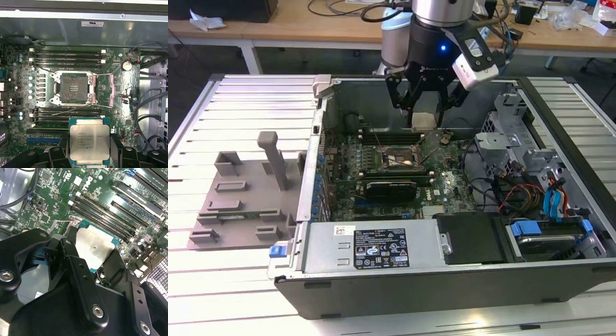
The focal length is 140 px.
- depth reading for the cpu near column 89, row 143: 14.3 centimetres
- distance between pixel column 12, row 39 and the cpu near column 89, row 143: 23.1 centimetres
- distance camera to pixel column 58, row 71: 30.1 centimetres
